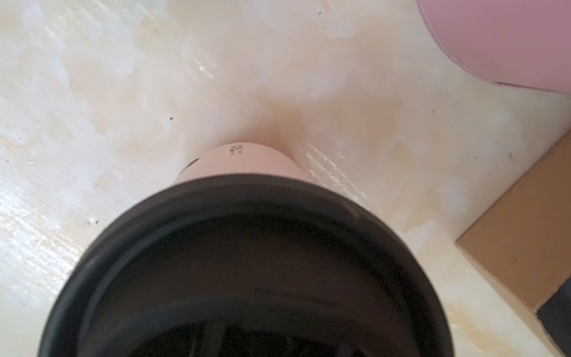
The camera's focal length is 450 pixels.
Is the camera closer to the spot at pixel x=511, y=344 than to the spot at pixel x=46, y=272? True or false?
false
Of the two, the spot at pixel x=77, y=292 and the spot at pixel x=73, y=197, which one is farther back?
spot at pixel x=73, y=197
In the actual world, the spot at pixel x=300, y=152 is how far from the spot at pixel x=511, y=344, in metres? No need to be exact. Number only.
0.14
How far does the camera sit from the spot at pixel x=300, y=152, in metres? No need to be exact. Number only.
0.20
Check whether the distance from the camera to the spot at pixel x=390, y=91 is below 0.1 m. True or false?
false
